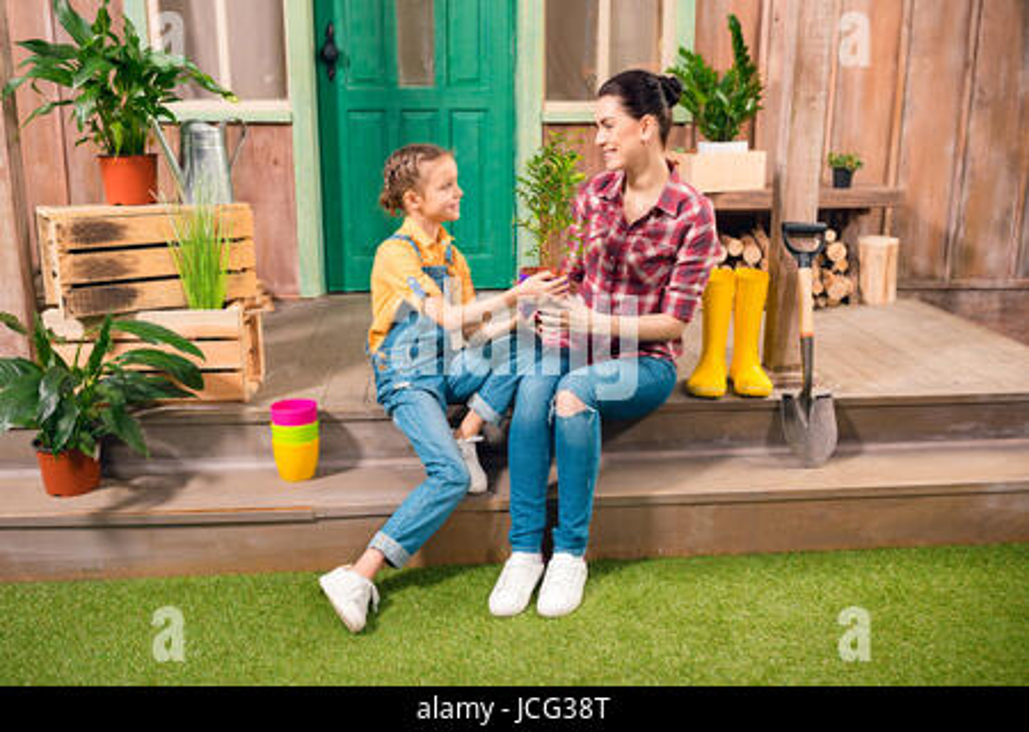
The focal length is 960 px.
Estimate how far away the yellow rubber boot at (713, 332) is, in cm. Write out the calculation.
Edge pixels: (717, 267), (707, 399)
Physical size ≈ 39.5 cm
Size in pixels = √((717 - 707)² + (399 - 267)²) = 132 px
Depth = focal length × physical size / size in pixels = 960 × 39.5 / 132 = 287.3 cm
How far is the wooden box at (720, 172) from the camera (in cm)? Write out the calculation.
Edge pixels: (676, 169), (767, 166)
Physical size ≈ 37.0 cm
Size in pixels = √((767 - 676)² + (169 - 166)²) = 91 px
Depth = focal length × physical size / size in pixels = 960 × 37.0 / 91 = 390.3 cm
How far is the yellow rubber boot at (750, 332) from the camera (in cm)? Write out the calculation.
Edge pixels: (746, 267), (751, 398)
Physical size ≈ 39.2 cm
Size in pixels = √((751 - 746)² + (398 - 267)²) = 131 px
Depth = focal length × physical size / size in pixels = 960 × 39.2 / 131 = 287.3 cm
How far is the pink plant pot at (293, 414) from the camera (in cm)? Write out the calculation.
Edge pixels: (270, 413), (318, 411)
Physical size ≈ 13.1 cm
Size in pixels = √((318 - 270)² + (413 - 411)²) = 48 px
Depth = focal length × physical size / size in pixels = 960 × 13.1 / 48 = 262.0 cm
